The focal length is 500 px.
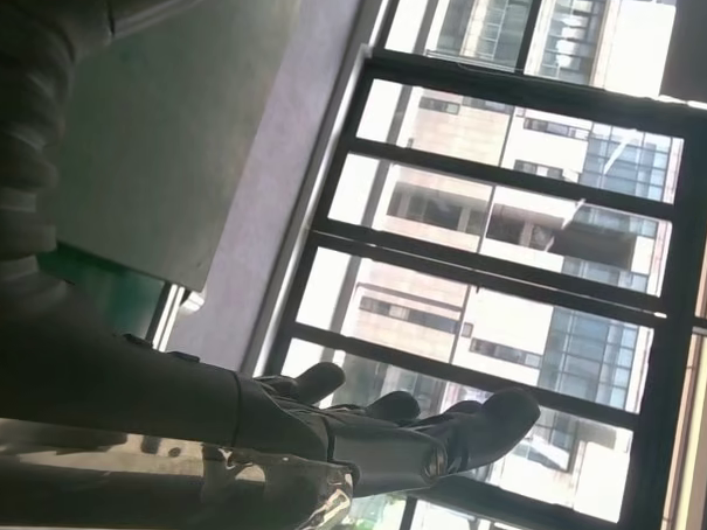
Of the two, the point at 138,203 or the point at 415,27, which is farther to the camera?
the point at 415,27

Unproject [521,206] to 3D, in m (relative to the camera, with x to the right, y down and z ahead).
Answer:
(0.887, -0.310, 2.579)

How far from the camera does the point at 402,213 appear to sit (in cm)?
271.3

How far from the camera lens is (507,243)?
2.544 meters

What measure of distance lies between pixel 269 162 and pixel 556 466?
73.82 inches

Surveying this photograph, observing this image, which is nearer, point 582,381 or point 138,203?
point 138,203

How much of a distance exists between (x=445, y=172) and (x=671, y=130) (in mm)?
1176

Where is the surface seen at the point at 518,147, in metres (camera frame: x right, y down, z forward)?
(0.892, -0.634, 2.656)

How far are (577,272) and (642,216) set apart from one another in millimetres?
432

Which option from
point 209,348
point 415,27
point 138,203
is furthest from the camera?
point 415,27

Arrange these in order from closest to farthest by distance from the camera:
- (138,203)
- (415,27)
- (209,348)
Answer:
(138,203), (209,348), (415,27)

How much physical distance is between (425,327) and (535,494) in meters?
0.922

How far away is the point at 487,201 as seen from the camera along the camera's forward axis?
2.625 metres

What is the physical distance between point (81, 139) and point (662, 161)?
2.690 meters

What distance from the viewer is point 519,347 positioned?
2389mm

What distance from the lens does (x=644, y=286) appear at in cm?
230.4

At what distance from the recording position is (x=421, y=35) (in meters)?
2.958

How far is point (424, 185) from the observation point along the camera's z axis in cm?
272.7

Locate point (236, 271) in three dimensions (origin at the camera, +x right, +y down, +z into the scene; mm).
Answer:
(-484, 29, 2173)

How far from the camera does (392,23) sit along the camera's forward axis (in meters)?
2.972

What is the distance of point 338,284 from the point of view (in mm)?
2677

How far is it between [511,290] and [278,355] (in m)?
1.229

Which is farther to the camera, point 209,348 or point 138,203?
point 209,348
